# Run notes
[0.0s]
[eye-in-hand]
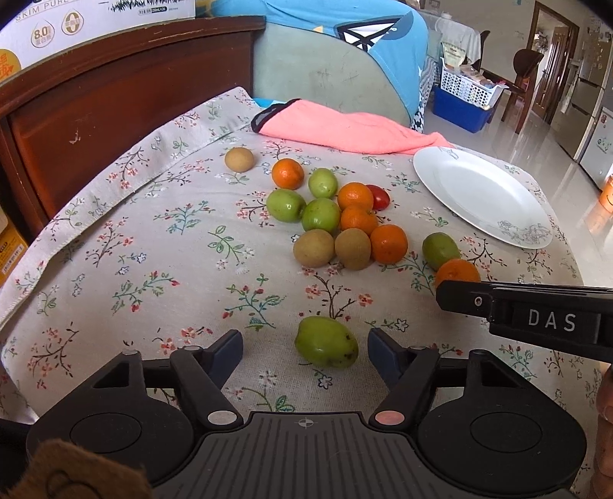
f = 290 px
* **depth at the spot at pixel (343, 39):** 15 in
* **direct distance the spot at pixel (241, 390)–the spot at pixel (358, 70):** 20 in
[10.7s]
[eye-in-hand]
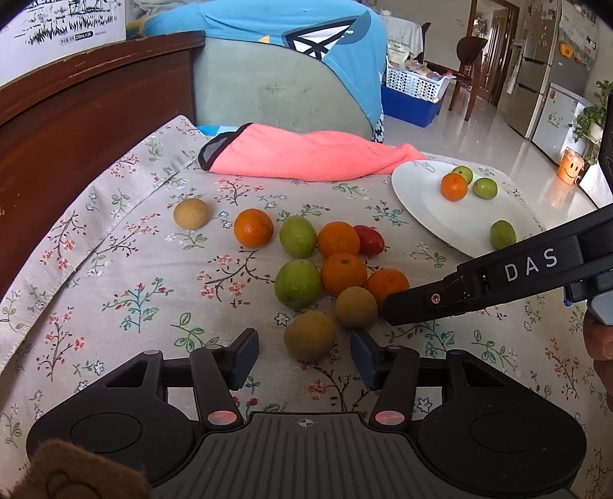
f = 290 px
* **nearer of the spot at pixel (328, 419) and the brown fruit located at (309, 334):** the spot at pixel (328, 419)
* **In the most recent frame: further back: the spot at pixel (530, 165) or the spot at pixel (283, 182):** the spot at pixel (530, 165)
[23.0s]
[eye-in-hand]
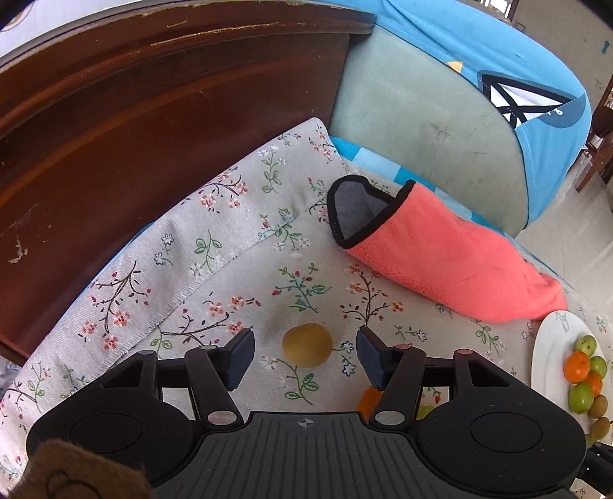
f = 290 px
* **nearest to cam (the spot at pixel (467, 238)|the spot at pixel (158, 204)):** the spot at pixel (158, 204)
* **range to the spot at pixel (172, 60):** 5 in
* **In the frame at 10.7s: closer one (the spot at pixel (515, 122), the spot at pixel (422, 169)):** the spot at pixel (422, 169)
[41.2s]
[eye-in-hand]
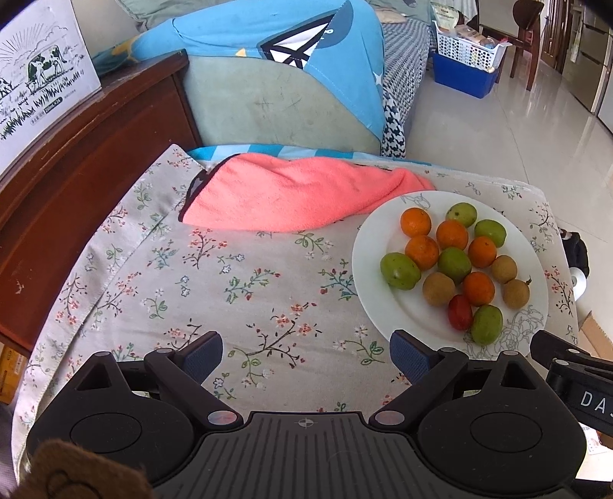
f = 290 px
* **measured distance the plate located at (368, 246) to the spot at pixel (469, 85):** 63 in
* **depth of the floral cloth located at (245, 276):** 11 in
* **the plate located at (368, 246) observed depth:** 10 in
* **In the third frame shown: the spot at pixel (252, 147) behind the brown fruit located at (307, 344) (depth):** 3 in
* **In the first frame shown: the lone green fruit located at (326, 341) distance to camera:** 6 in
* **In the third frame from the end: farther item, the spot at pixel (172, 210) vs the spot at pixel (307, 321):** the spot at pixel (172, 210)
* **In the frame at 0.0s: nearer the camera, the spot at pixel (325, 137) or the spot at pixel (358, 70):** the spot at pixel (325, 137)
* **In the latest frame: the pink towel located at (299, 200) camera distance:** 12 in
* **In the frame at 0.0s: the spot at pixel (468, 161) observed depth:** 14 in
